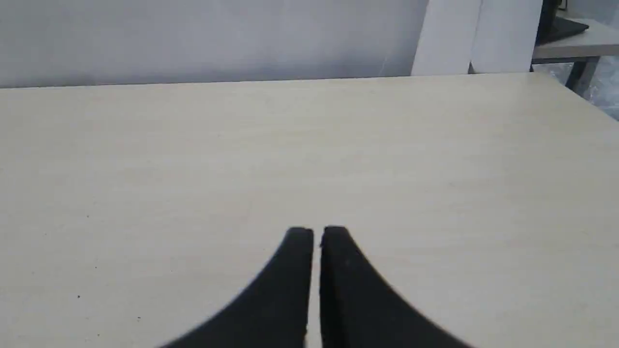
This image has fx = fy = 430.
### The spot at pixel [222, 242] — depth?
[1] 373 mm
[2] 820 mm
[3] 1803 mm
[1]

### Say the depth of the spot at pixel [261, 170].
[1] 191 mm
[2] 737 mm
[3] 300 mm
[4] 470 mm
[4]

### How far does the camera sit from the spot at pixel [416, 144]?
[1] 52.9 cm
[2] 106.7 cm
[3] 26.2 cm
[1]

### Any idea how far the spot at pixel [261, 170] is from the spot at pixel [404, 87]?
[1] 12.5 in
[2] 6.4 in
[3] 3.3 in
[1]

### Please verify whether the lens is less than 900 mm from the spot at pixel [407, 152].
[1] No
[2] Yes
[2]

